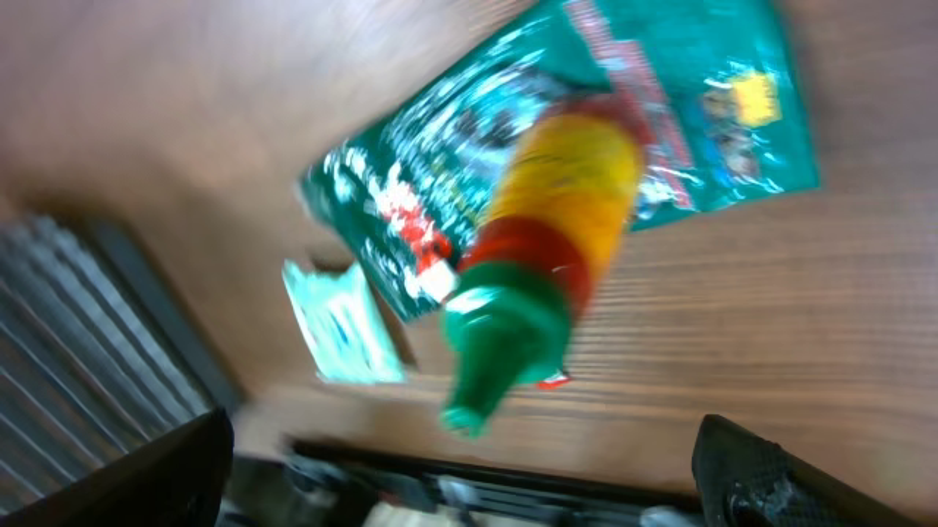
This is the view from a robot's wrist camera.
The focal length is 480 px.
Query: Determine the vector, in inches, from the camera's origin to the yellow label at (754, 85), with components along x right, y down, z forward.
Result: (4.9, -3.0, 7.9)
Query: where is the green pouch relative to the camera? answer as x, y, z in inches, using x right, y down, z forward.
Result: (3.8, -3.5, 8.0)
